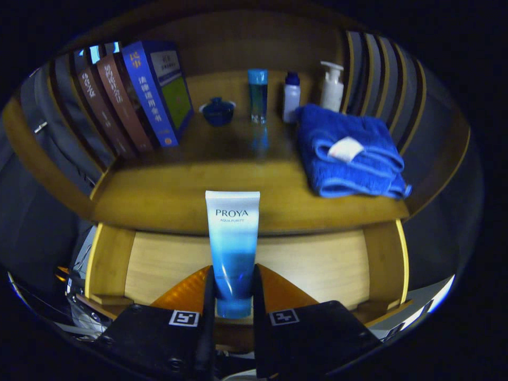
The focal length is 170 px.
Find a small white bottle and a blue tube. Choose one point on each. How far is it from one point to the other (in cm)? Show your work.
Small white bottle: at (292, 89), depth ≈ 24.8 cm
Blue tube: at (232, 205), depth ≈ 11.8 cm
Offset in the image plane ≈ 26.2 cm
Depth offset = 24.8 - 11.8 = 13.0 cm
Total distance = √(offset in the image plane² + depth offset²) = √(26.2² + 13.0²) = 29.2 cm
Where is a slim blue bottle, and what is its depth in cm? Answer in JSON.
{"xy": [257, 74], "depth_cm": 22.6}
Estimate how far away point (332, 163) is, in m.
0.182
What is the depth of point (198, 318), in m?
0.060
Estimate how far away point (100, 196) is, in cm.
24.5
